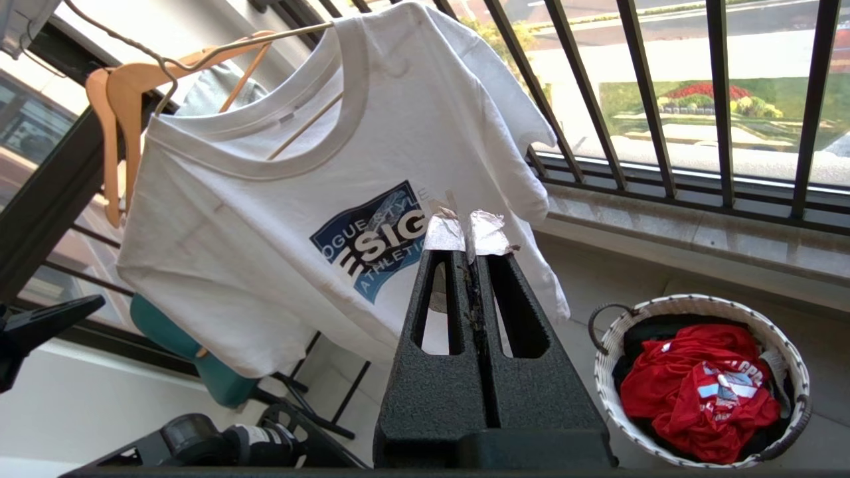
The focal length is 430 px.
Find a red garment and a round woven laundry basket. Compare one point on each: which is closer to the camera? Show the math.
Red garment: at (692, 387), depth ≈ 84.8 cm
Round woven laundry basket: at (698, 304), depth ≈ 94.8 cm
Compare the depths: 84.8 < 94.8
Answer: red garment
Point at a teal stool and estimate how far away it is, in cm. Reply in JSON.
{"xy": [234, 389], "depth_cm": 121.4}
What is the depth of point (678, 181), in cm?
109.1
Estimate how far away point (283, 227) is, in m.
0.439
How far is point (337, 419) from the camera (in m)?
1.619
